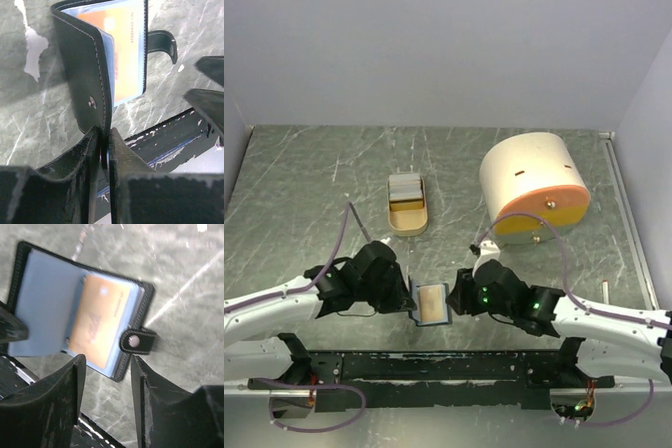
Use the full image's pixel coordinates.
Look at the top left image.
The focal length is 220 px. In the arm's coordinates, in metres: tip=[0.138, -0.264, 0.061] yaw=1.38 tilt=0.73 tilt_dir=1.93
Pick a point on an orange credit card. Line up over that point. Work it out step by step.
Orange credit card: at (125, 43)
Where the gripper would land: (72, 101)
Gap right in the picture ≈ 0.051 m
Gap up in the picture ≈ 0.043 m
Picture right, in the arm's axes = (cos(yaw), sin(yaw)) = (cos(1.38), sin(1.38)) = (0.190, 0.982)
Picture up, in the arm's axes = (-sin(yaw), cos(yaw)) = (-0.982, 0.190)
Move = gap right × picture right + gap up × picture up = 0.051 × (0.190, 0.982) + 0.043 × (-0.982, 0.190) = (-0.033, 0.058) m
Target = tip + move = (0.138, -0.264) + (-0.033, 0.058) = (0.105, -0.206) m
Length of the move = √((-0.033)² + 0.058²) = 0.067 m
Lined up before the move (within 0.02 m)? 0.067 ≥ 0.02, so no
